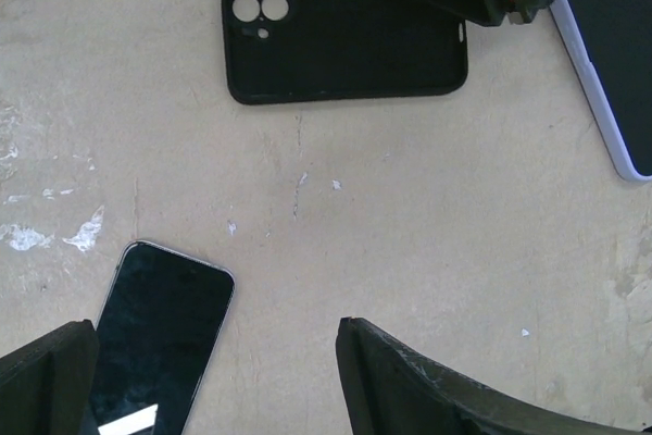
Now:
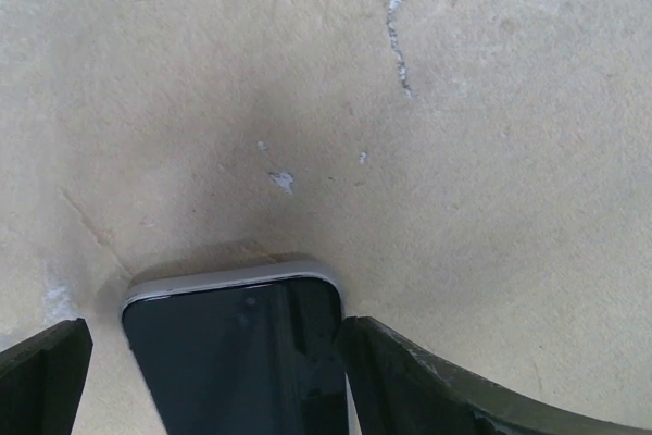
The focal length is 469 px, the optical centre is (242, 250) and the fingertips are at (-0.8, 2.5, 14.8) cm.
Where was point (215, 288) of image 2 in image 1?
[180, 255]
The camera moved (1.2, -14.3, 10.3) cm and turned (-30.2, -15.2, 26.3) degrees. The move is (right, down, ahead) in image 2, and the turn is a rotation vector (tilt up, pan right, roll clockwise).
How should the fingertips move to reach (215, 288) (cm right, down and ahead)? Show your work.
Same point in image 1: (180, 255)
Lens distortion: small
Without the rotation = (180, 255) rotated by (30.2, 15.2, -26.3) degrees = (251, -6)
Shift in y = -6 - 288 = -294 px
Pixels from centre = -6 - 250 = -256 px
Depth = (focal length * move down - pixels from centre * move ahead) / shift = (469 * (-14.3) - (-256) * 10.3) / (-294) = (-6706.7 - (-2636.8)) / (-294) = -4069.9 / (-294) = 13.8 cm
Right of the camera = (x - centre x) * depth / focal length = (215 - 242) * 13.8 / 469 = -0.8 cm
Down from the camera = (y - centre y) * depth / focal length = (288 - 250) * 13.8 / 469 = 1.1 cm
From the fingertips = (right, down, depth) - fingertips = (-0.8, 1.1, 13.8) - (-0.8, 2.5, 14.8) = (0.0, -1.4, -1.0) cm
Is that point where the fingertips would close? maybe
